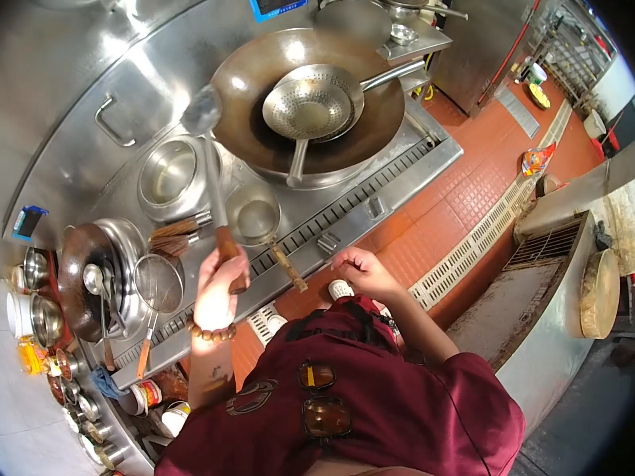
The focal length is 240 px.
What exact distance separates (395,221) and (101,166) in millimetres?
1658

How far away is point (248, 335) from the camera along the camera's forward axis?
4.634 feet

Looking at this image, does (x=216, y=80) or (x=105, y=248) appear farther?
(x=105, y=248)

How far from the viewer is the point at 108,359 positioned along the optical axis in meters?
0.458

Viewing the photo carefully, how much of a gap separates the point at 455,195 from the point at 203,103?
1633 mm

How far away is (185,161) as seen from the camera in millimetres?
830

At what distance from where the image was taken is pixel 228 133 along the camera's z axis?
595 millimetres

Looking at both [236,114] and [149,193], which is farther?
[149,193]

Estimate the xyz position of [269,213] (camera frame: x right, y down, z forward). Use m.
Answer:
(-0.148, -0.077, 0.748)

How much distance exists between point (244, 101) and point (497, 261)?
6.143 ft

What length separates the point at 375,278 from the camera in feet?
1.363

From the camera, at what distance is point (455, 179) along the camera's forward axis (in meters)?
1.554

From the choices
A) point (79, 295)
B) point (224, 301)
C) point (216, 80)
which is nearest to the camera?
point (224, 301)

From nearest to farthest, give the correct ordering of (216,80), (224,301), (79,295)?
(224,301), (216,80), (79,295)

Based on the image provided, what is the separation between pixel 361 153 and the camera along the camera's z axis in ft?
1.953

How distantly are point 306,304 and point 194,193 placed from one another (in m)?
0.966

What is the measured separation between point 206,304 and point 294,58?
83.2 centimetres

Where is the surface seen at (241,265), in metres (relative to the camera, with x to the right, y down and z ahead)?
(-0.099, 0.036, 0.305)

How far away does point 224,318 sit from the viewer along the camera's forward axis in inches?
12.32

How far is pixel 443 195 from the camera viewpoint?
5.005ft

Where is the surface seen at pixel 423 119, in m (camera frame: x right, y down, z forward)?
(0.410, -0.436, 0.773)

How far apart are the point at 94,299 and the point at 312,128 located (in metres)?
1.137
